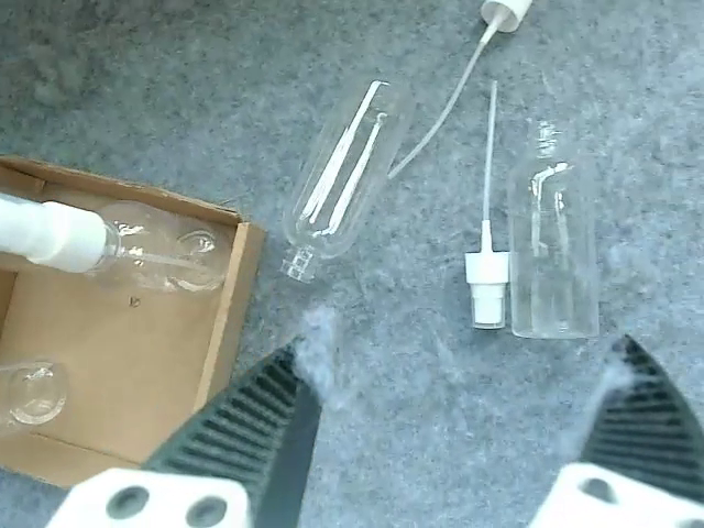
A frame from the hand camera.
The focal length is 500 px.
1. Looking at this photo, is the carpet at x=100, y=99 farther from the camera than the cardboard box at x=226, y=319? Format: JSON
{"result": true}
